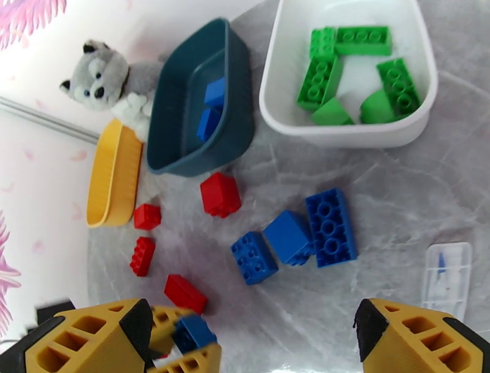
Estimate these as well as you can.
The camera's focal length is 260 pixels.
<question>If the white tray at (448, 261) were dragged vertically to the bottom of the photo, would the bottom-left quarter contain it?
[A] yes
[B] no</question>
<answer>B</answer>
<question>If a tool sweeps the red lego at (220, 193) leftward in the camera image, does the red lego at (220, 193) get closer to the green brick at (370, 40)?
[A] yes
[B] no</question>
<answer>B</answer>
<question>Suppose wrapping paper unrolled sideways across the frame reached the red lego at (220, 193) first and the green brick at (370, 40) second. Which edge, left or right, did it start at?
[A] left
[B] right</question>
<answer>A</answer>
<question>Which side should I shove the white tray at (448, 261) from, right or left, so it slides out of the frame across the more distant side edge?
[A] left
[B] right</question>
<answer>B</answer>
